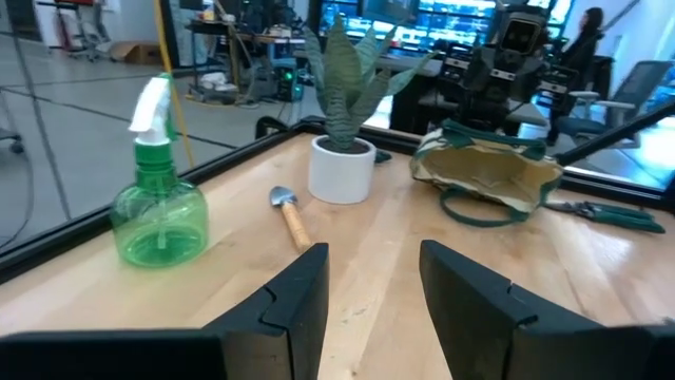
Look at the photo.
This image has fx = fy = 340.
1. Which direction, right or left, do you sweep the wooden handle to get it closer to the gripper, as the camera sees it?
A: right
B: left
A
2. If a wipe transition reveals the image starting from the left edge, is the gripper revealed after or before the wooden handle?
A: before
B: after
B
